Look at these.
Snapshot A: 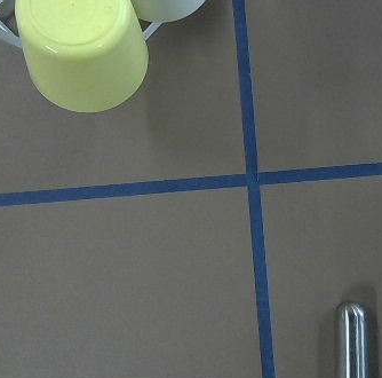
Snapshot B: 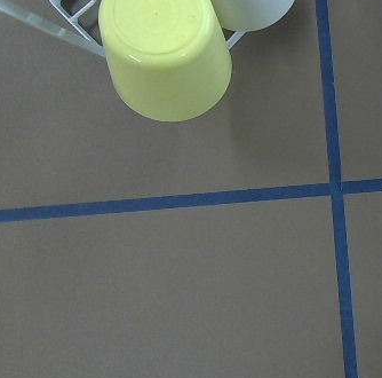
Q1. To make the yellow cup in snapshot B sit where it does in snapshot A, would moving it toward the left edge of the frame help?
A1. yes

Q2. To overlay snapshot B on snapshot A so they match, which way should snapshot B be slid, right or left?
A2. left

